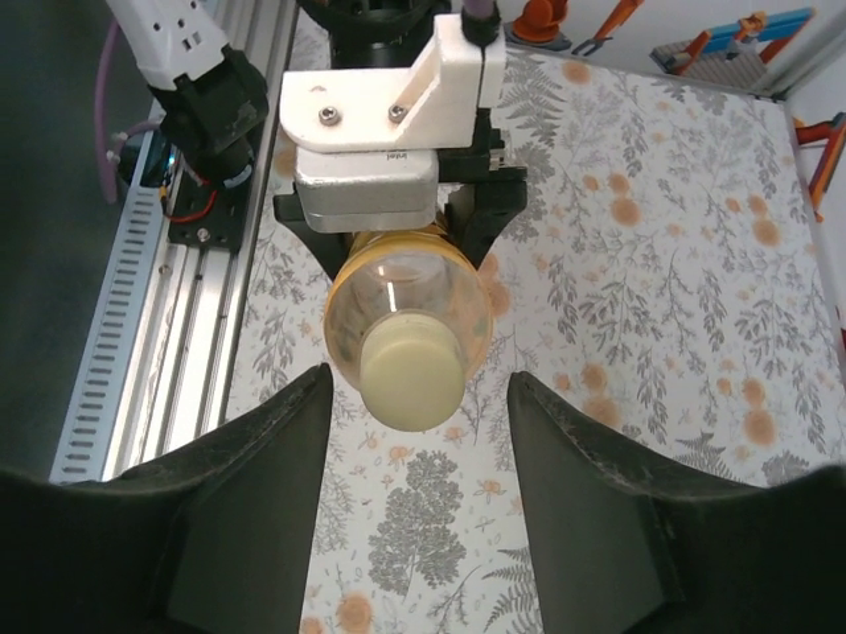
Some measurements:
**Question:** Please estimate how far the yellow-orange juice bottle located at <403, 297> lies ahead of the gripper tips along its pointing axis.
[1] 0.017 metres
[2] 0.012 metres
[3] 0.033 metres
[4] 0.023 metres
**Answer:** [3] 0.033 metres

